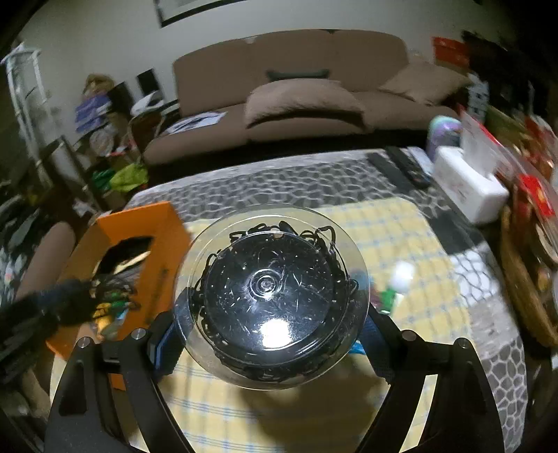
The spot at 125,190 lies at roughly 44.5 inches from the camera.
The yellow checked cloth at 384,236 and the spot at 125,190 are 56.3 inches apart.
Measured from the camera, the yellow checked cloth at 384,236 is 12.2 inches away.
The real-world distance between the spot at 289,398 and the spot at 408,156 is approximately 22.4 inches.
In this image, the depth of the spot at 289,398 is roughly 7.1 inches.
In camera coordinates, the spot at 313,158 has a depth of 20.5 inches.
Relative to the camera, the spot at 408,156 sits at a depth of 17.8 inches.
